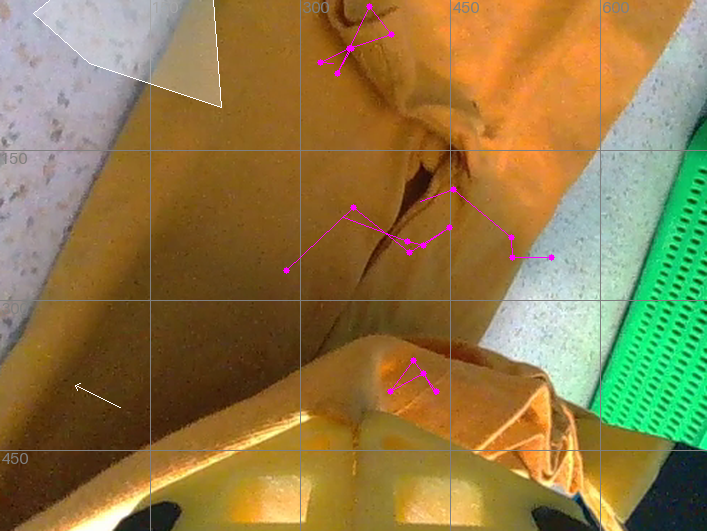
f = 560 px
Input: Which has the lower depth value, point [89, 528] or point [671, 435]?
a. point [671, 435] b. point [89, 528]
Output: b.
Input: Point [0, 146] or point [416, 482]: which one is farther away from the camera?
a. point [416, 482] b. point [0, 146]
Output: b.
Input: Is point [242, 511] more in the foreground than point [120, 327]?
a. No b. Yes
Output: b.
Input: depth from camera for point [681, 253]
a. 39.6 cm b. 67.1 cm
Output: a.
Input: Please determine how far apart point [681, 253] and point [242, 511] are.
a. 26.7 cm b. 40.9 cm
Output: b.
